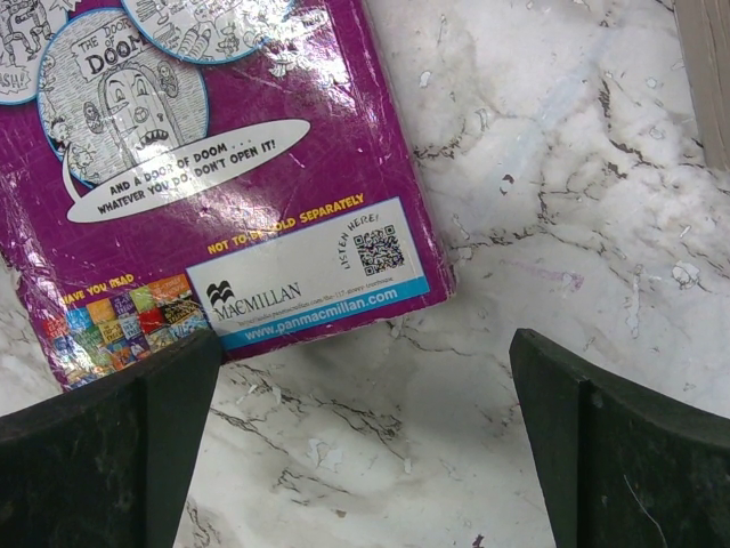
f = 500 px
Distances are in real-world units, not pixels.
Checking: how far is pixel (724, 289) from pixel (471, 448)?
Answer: ~9.7 centimetres
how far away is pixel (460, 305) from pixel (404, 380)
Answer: ~3.4 centimetres
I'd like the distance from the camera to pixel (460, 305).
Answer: ~16.3 centimetres
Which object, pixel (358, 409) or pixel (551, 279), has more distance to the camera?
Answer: pixel (358, 409)
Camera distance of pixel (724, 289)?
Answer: ~14.6 centimetres
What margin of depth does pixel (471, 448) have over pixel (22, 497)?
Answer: ~10.7 centimetres
